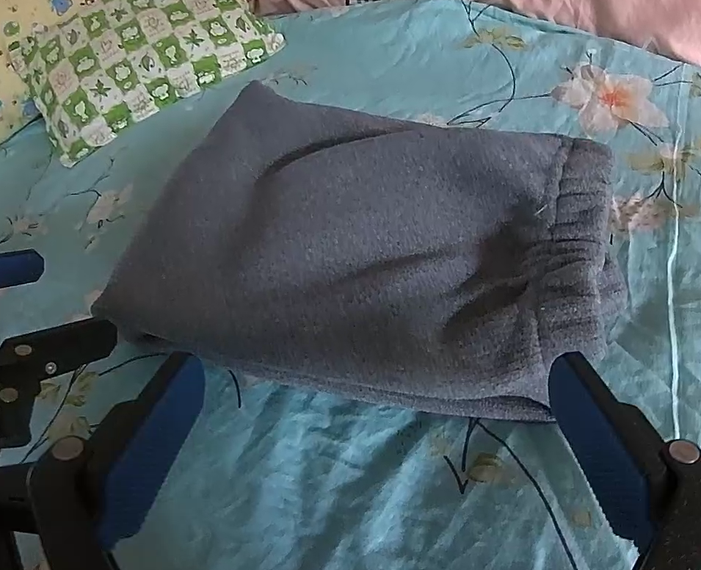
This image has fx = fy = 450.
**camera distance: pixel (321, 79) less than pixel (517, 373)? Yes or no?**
No

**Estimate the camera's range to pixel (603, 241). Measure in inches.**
About 6.0 in

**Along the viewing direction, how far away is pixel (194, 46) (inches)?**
About 20.4 in

